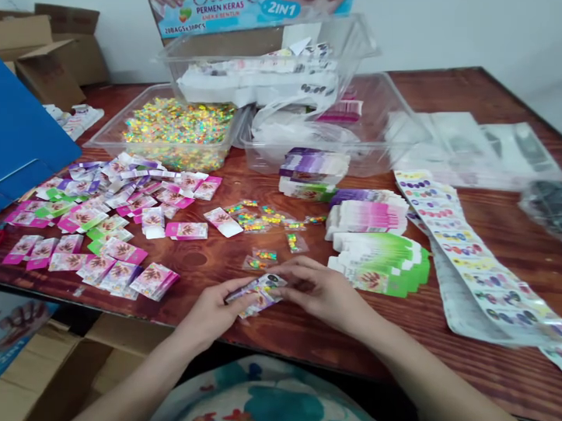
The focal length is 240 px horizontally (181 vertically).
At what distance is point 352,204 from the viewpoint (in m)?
0.489

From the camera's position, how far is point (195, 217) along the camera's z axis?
49.5 cm

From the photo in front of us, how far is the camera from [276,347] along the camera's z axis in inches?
14.15

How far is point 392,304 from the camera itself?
1.405ft

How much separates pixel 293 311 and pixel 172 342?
187mm

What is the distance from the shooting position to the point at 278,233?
484 millimetres

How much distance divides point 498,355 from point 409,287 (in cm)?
11.9

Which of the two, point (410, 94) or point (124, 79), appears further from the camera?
point (124, 79)

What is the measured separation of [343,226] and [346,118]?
1.431ft

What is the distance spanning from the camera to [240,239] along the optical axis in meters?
0.469

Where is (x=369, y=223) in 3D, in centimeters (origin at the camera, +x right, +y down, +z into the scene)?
(13.3, 2.7, 46.7)

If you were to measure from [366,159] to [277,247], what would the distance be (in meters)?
0.339

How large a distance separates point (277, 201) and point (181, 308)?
0.330m

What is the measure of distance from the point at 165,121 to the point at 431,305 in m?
0.730

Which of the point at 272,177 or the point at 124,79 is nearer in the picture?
the point at 272,177

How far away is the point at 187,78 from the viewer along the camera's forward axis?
538 millimetres

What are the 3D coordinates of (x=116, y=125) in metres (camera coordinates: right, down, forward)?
(-0.424, -0.302, 0.544)

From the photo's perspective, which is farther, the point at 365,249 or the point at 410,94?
the point at 410,94

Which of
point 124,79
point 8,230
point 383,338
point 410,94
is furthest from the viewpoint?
point 124,79

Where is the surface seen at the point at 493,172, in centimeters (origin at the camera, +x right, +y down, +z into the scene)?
(41.2, -10.6, 66.6)

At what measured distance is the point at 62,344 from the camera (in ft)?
1.795

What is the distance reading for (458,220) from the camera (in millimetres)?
537

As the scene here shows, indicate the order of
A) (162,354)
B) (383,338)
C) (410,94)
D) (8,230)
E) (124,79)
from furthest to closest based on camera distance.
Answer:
(124,79) > (410,94) > (8,230) > (383,338) > (162,354)
